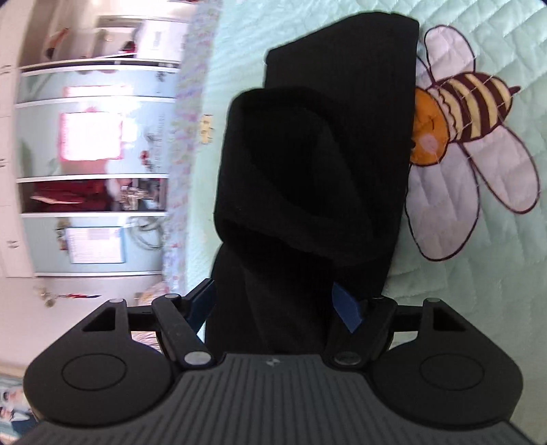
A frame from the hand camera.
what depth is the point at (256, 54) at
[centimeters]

31.6

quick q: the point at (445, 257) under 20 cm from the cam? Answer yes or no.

Yes.

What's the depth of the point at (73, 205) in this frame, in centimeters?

180.0

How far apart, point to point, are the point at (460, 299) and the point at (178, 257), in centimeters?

93.0

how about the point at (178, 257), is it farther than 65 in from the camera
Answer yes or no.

No.

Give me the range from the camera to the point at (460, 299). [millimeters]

102

